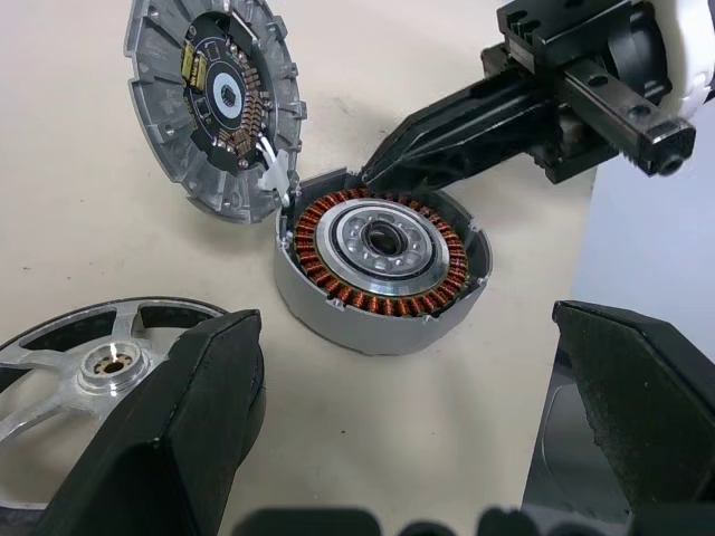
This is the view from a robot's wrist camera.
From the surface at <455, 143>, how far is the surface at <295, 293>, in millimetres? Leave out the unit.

80

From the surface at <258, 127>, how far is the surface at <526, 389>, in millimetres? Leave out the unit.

147

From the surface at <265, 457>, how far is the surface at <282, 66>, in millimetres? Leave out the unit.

145

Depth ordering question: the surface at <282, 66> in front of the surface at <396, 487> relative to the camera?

Nope

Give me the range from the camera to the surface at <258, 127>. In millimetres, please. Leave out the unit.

166

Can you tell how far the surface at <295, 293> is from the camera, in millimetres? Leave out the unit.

165

